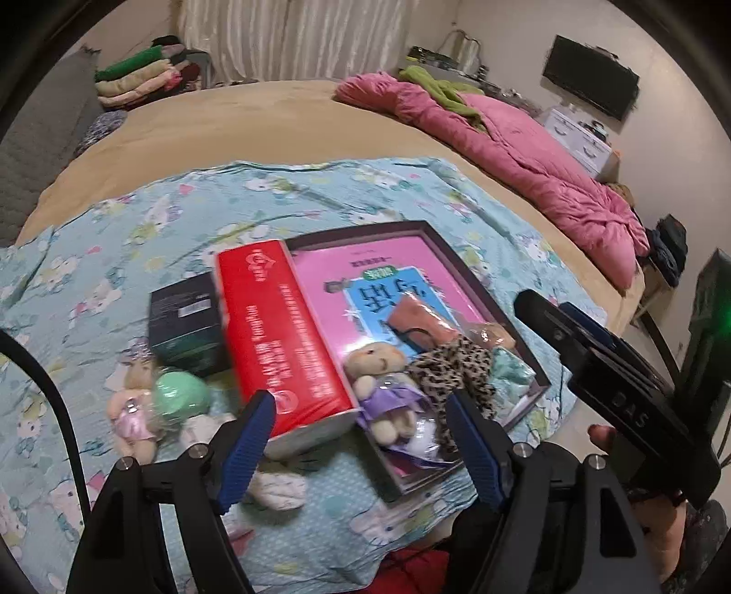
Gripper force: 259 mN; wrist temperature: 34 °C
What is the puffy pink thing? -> It is a pink quilt or comforter.
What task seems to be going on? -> Small toys and other items seem to be being sorted into or out of an open box.
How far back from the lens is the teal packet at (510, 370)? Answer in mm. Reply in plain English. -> It's 246 millimeters away.
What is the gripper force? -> 259 mN
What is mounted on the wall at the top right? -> It is a black flat-screen TV or monitor.
